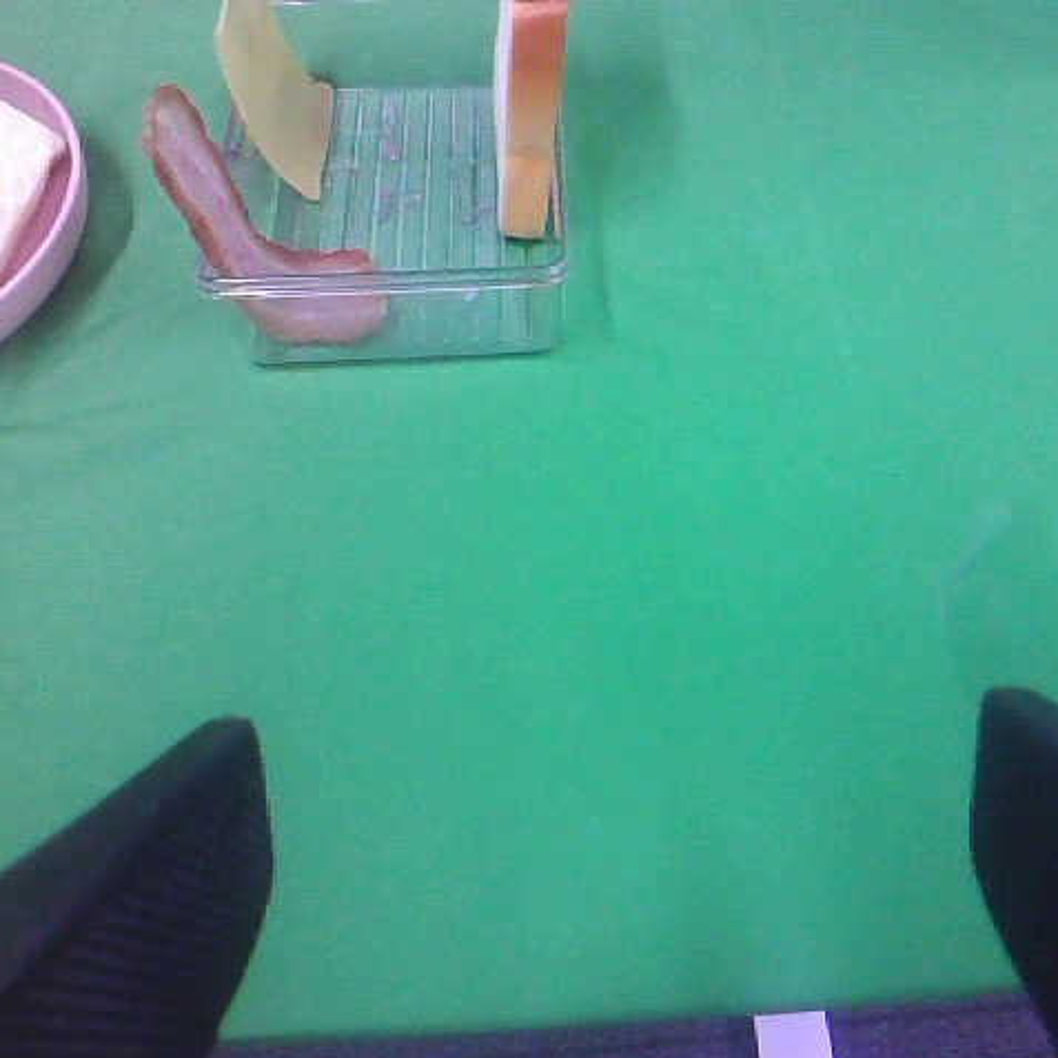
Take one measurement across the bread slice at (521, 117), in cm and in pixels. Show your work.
Real size ≈ 2.3 cm
Opposite edges: (495, 115), (555, 120)
Size in pixels = √((555 - 495)² + (120 - 115)²) = 60 px
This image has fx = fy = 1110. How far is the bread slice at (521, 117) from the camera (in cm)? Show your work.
Depth = focal length · real size / size in pixels = 1110 · 2.3 / 60 = 42.5 cm
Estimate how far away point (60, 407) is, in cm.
42.5
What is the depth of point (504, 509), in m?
0.400
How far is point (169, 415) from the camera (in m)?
0.423
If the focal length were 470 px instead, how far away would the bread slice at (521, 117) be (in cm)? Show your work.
Depth = focal length · real size / size in pixels = 470 · 2.3 / 60 = 18.0 cm
